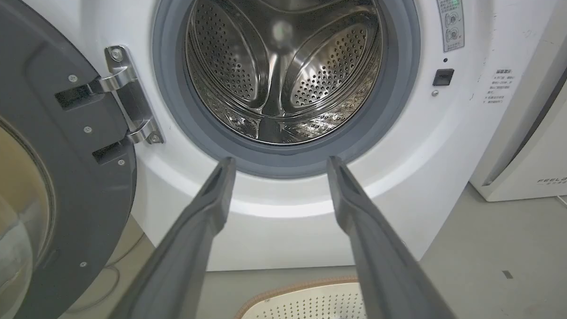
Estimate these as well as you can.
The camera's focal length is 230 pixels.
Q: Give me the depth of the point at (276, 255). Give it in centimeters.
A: Approximately 53.7 cm
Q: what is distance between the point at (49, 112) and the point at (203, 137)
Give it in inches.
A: Approximately 6.8 in
